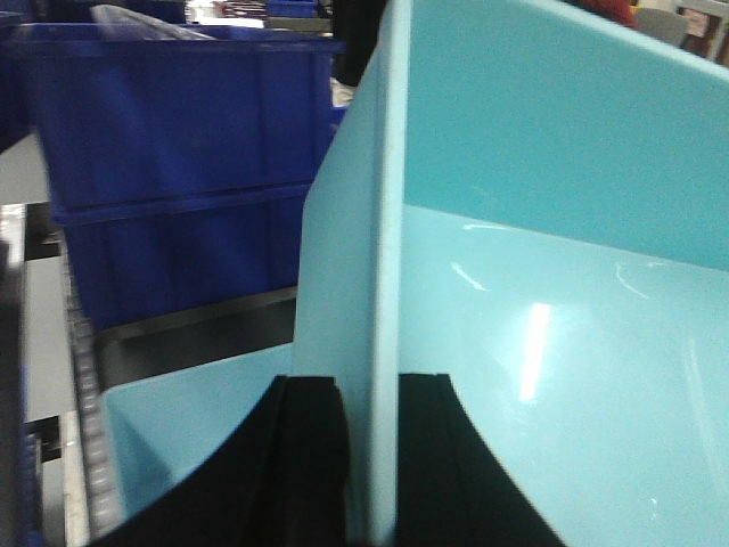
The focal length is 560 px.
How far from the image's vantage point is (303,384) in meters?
0.109

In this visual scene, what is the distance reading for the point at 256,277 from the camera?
0.767m

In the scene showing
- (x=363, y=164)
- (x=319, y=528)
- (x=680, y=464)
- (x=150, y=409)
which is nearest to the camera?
(x=319, y=528)

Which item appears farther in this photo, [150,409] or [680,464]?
[150,409]

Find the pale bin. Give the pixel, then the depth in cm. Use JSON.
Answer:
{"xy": [547, 286], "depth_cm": 23.3}

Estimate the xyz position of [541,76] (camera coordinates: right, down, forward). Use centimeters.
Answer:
(6.3, -5.7, 18.9)

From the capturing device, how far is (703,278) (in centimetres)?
26.8

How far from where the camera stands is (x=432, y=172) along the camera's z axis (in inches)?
8.26

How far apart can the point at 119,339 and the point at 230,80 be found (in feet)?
1.105

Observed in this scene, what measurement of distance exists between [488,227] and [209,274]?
21.29 inches

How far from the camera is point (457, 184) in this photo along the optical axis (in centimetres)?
21.6

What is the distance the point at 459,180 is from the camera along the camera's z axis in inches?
8.45

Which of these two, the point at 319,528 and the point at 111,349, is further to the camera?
the point at 111,349

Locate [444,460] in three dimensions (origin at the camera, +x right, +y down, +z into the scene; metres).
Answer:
(0.014, 0.032, 0.085)

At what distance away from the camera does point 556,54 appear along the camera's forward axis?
18.4cm

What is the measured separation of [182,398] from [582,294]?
1.165 feet

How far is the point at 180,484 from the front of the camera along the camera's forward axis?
0.079 m

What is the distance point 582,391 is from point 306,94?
1.764 feet
